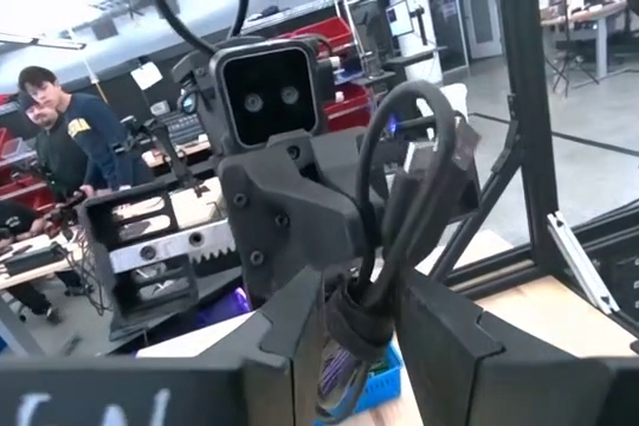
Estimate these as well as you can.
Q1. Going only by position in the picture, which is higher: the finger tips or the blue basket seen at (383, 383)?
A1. the finger tips

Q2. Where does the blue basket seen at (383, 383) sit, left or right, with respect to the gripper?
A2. right

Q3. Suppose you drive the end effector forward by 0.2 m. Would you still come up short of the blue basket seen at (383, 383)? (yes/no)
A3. yes

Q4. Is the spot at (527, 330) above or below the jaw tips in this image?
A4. below

